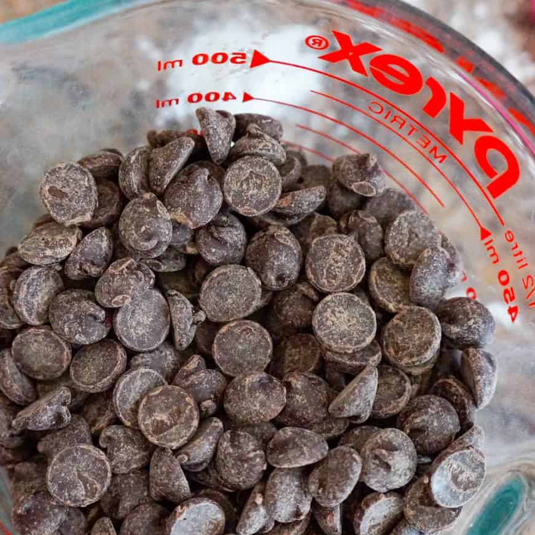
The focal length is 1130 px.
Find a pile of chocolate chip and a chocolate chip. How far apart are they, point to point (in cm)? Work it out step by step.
Pile of chocolate chip: pixel (231, 375), depth ≈ 19.6 cm
Chocolate chip: pixel (456, 477), depth ≈ 18.4 cm
Gap across the image ≈ 4.0 cm
Depth gap = 19.6 − 18.4 = 1.2 cm
Straight-line distance = √(gap across the image² + depth gap²) = √(4.0² + 1.2²) = 4.2 cm
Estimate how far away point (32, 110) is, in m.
0.209
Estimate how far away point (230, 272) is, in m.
0.196
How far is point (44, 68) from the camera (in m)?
0.207
